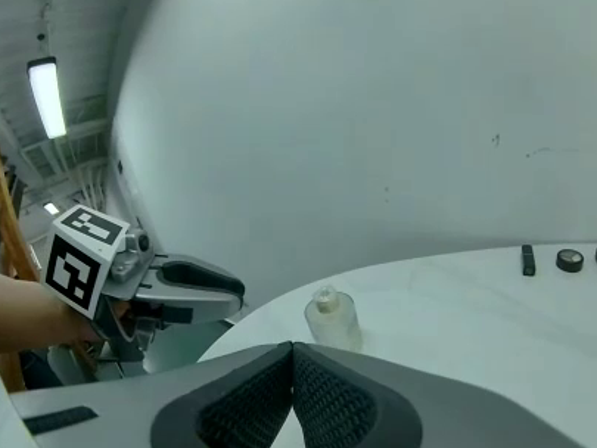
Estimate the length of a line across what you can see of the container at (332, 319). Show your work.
Real size ≈ 6.5 cm
Edges: (308, 326), (357, 315)
Size in pixels = √((357 - 308)² + (326 - 315)²) = 50 px
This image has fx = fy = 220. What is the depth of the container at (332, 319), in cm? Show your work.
Depth = focal length × real size / size in pixels = 220 × 6.5 / 50 = 28.6 cm
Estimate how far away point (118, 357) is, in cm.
19.1
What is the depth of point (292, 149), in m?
0.616
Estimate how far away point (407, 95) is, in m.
0.377
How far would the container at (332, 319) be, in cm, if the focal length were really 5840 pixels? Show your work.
Depth = focal length × real size / size in pixels = 5840 × 6.5 / 50 = 759.2 cm
